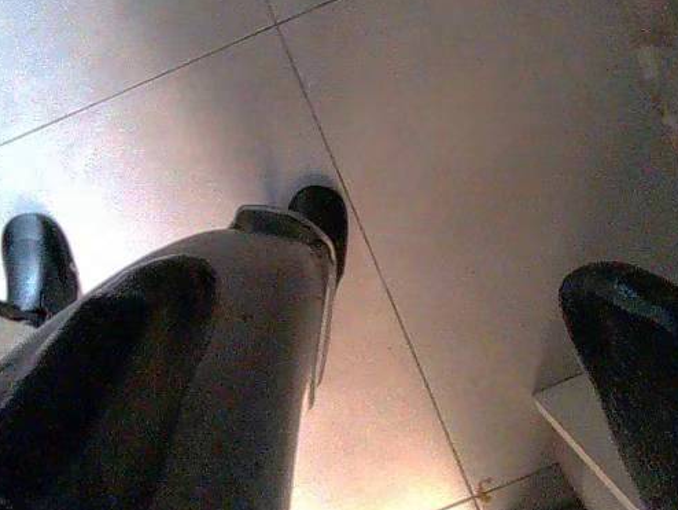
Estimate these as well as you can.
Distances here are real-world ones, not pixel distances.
The straight-line distance between the point at (541, 48) and the point at (66, 327) is 57.9 centimetres.
As the crow flies, the point at (513, 419) to the point at (402, 48) is 42.0 centimetres.
The point at (253, 189) is at a depth of 57.8 centimetres.
The vector from the point at (500, 417) to the point at (172, 158) has a length of 45.4 centimetres.
The point at (66, 327) has a depth from the camera of 7.7 centimetres.
The point at (402, 48) appears at a camera distance of 55.2 centimetres.
The picture puts the point at (500, 417) at a depth of 63.0 centimetres.
